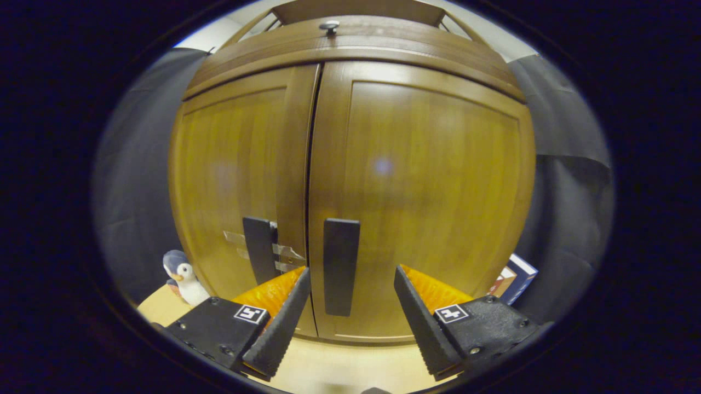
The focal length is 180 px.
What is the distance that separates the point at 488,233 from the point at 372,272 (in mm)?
153

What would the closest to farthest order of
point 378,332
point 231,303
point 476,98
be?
point 231,303 → point 476,98 → point 378,332

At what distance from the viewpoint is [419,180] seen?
0.509ft

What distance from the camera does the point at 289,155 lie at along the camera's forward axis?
16.0cm

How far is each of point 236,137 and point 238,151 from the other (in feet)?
0.070

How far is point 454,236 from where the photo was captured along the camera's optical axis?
0.165 m

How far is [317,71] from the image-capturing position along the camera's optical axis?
134 millimetres

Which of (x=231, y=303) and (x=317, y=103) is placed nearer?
(x=231, y=303)

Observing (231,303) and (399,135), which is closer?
(231,303)

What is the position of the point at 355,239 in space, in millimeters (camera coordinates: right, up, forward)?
(3, -39, 152)

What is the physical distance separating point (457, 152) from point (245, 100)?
0.800 feet

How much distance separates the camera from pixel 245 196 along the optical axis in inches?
6.89

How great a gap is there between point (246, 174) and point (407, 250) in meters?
0.202

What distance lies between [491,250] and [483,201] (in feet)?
0.280

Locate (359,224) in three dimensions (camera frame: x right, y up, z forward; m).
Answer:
(0.007, -0.023, 0.148)

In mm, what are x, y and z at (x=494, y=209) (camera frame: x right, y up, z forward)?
(167, -11, 154)

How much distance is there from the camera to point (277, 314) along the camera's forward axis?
73 mm

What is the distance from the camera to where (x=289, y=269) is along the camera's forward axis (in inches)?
7.59

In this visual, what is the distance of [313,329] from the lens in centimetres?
23.3

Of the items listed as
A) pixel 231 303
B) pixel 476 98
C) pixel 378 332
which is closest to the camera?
pixel 231 303

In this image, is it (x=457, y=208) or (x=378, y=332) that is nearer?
(x=457, y=208)

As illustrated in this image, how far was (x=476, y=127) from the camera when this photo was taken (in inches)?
5.27

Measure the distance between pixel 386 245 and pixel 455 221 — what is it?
0.081m
